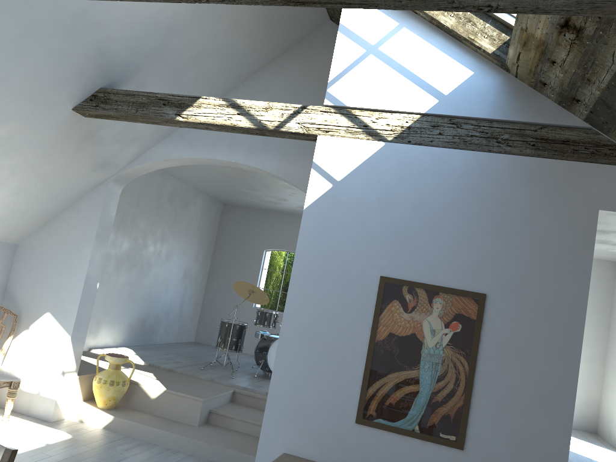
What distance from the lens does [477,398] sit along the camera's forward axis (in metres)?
3.57

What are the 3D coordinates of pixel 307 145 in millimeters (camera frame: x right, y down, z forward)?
(-9, -893, 5558)

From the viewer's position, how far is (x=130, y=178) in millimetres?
6280

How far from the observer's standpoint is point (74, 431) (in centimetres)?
563

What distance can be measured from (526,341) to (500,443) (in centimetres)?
68

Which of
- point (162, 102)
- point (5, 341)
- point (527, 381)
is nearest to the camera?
point (527, 381)

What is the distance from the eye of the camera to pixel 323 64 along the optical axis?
5667 millimetres

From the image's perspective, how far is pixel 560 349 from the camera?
11.5ft

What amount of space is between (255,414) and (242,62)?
413 centimetres

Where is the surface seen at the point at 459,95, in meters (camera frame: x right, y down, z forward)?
(1.12, -1.00, 3.95)

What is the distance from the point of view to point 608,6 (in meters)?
1.98

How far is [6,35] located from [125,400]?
14.0ft

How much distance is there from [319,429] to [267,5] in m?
2.81

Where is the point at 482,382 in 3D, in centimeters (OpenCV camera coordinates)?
(117, 102, 358)

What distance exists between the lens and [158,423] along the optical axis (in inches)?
233

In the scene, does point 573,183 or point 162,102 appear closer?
point 573,183

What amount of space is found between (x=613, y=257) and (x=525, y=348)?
6.53m

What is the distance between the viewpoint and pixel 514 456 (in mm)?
3457

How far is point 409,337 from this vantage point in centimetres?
374

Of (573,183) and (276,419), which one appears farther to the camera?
(276,419)

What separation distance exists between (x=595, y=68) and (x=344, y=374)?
252 centimetres

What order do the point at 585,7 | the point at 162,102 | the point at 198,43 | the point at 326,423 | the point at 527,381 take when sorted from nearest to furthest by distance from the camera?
the point at 585,7 < the point at 527,381 < the point at 326,423 < the point at 162,102 < the point at 198,43
